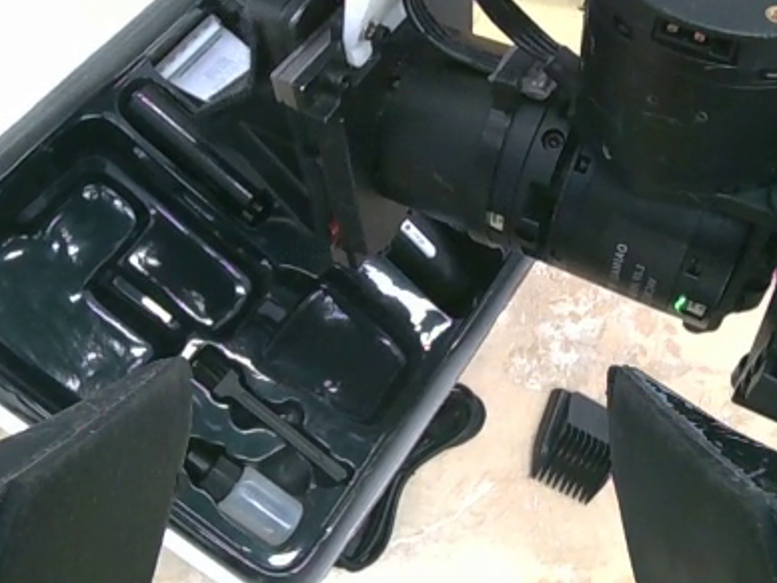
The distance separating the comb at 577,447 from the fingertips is 12 inches.
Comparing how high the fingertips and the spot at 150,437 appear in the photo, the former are higher.
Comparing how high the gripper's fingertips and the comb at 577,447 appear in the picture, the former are higher.
